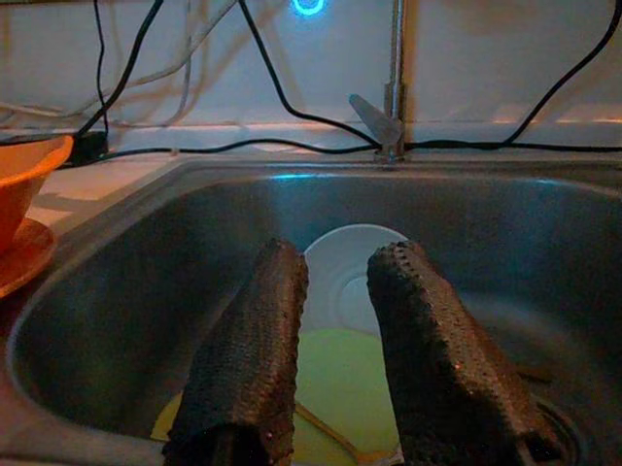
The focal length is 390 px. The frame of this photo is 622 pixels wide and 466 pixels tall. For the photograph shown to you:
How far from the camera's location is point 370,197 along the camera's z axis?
1.542ft

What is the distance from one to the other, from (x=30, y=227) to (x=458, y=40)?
1.584 ft

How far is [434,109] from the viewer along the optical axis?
1.659ft

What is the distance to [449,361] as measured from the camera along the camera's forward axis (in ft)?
0.201

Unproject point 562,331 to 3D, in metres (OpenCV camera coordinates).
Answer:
(0.275, 0.113, 0.417)

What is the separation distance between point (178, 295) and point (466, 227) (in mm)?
339

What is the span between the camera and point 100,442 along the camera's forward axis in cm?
13.2

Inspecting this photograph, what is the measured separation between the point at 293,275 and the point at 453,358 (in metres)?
0.036

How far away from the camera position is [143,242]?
353 millimetres

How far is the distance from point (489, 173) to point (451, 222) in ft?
0.233

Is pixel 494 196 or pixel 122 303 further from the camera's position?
pixel 494 196

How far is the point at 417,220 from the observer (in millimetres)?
469

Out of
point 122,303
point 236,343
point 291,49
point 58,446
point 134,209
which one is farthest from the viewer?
point 291,49

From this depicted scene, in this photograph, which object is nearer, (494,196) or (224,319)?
(224,319)

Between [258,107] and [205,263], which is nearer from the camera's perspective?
[205,263]

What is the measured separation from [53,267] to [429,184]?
1.239 ft

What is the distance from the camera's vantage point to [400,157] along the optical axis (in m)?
0.486

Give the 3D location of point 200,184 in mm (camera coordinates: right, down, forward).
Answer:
(-128, -51, 447)

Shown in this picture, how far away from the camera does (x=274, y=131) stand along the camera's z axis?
1.770ft

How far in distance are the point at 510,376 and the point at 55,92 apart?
2.201 ft

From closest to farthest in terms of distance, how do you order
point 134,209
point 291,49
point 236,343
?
1. point 236,343
2. point 134,209
3. point 291,49

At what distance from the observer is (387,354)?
0.281 ft

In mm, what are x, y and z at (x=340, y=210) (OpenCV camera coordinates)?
(37, -23, 479)
